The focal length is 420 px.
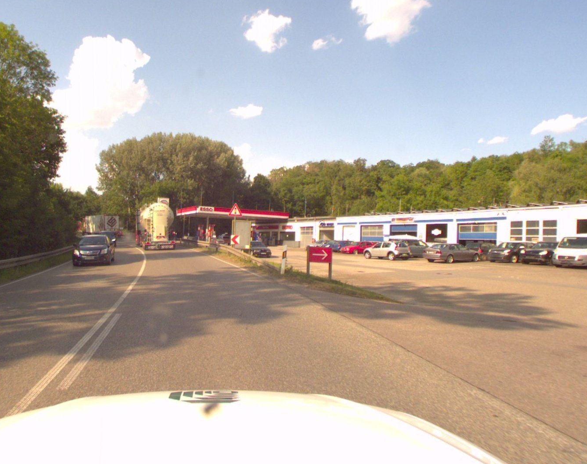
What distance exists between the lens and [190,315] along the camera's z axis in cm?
749

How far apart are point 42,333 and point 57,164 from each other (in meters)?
52.5

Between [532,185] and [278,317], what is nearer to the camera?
[278,317]

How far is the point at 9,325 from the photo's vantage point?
6348 millimetres

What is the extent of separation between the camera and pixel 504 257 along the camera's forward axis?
115 feet

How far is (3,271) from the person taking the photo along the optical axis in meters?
14.2

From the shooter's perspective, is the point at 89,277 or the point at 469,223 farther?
the point at 469,223

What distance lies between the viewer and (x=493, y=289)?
18862mm

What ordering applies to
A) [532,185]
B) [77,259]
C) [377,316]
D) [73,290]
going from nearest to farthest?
[377,316]
[73,290]
[77,259]
[532,185]

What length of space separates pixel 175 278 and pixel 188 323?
23.3ft

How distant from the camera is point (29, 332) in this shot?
5.86m

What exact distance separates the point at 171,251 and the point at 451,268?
18922mm

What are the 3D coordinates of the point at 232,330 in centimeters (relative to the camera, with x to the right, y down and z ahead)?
(-99, 150, 646)

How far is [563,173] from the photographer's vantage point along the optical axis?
277 ft

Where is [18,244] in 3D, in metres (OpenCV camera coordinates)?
(-13.66, 0.63, 18.59)

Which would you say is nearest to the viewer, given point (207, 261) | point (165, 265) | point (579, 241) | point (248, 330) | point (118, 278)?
point (248, 330)

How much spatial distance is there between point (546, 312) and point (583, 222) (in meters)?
33.3

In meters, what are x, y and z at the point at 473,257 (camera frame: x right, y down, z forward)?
(12.82, 1.91, 35.82)

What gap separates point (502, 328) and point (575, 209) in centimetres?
3236

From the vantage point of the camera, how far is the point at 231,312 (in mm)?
7998

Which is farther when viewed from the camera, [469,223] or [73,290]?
[469,223]

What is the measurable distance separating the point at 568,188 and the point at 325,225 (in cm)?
4568

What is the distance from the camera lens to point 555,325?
34.8 feet
